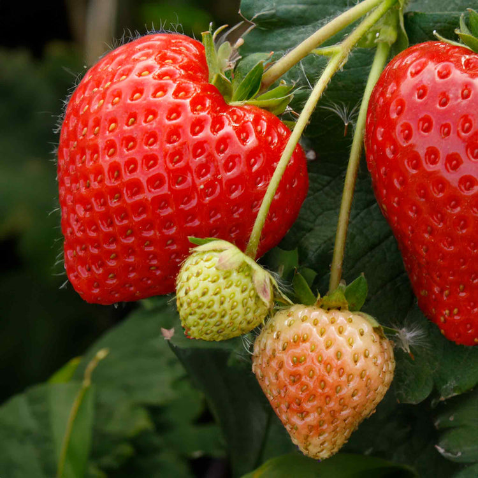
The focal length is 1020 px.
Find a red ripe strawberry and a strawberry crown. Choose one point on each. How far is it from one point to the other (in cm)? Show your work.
Red ripe strawberry: pixel (163, 169), depth: about 14.6 cm
Strawberry crown: pixel (242, 75), depth: about 15.0 cm
Difference across the image: about 1.8 cm
Depth difference = 15.0 - 14.6 = 0.4 cm
Total distance = sqrt(difference across the image^2 + depth difference^2) = sqrt(1.8^2 + 0.4^2) = 1.8 cm
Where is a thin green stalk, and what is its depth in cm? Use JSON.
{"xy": [354, 168], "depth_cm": 14.8}
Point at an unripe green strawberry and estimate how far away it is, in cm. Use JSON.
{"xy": [322, 374], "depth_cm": 13.9}
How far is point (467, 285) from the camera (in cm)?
14.7
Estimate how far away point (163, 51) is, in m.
0.15
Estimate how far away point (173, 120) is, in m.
0.15
